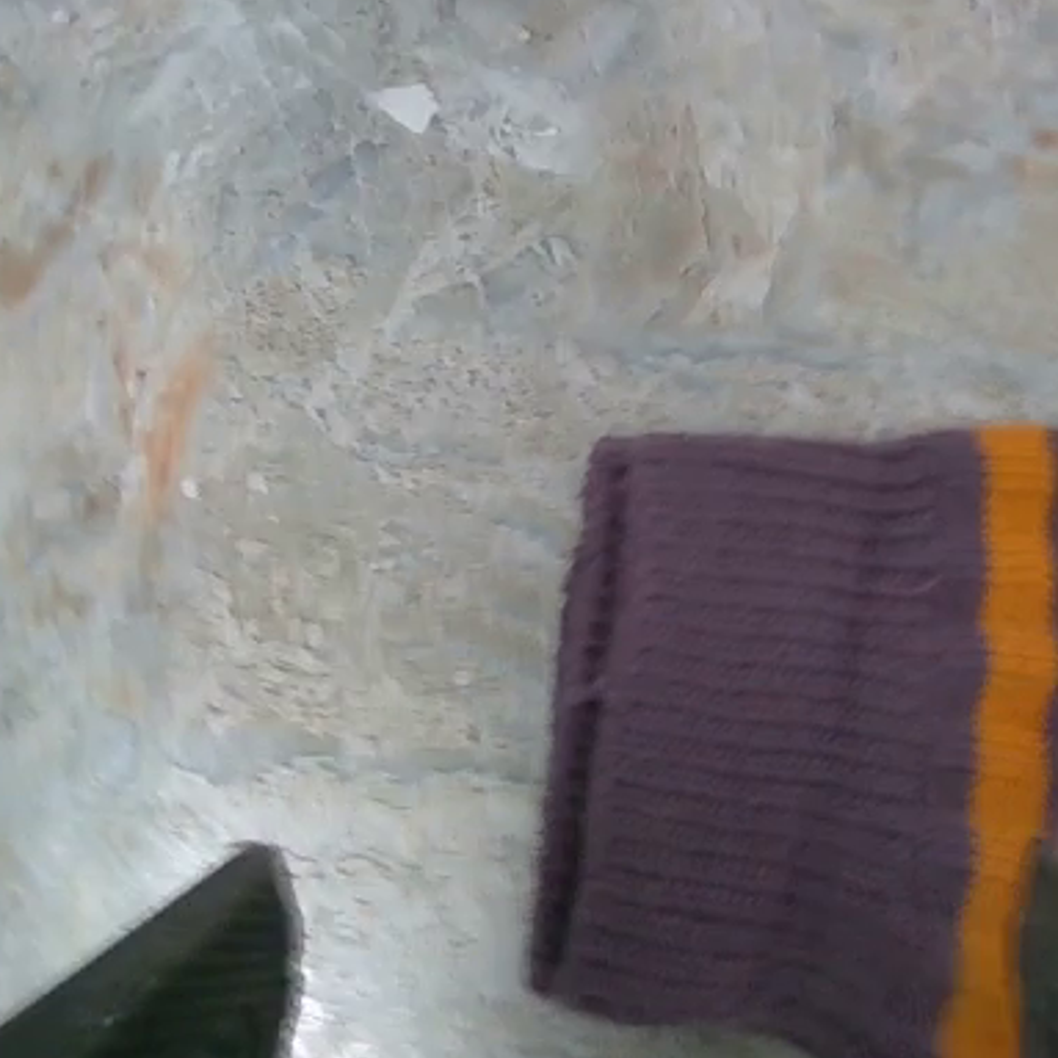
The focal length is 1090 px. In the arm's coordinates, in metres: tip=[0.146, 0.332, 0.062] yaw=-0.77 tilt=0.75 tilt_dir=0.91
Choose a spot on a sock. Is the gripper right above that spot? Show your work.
Sock: pixel (857, 667)
Where the gripper would land: (687, 884)
Gap right in the image ≈ 0.022 m
Gap up in the image ≈ 0.027 m
Image right, in the arm's axes = (cos(yaw), sin(yaw)) = (cos(-0.77), sin(-0.77)) = (0.718, -0.696)
Image up, in the arm's axes = (-sin(yaw), cos(yaw)) = (0.696, 0.718)
Move = gap right * image right + gap up * image up = 0.022 * (0.718, -0.696) + 0.027 * (0.696, 0.718) = (0.035, 0.004) m
Goal = tip + move = (0.146, 0.332) + (0.035, 0.004) = (0.181, 0.336) m
Length of the move = sqrt(0.035^2 + 0.004^2) = 0.035 m
Lined up (within 0.02 m)? 0.035 >= 0.02, so no
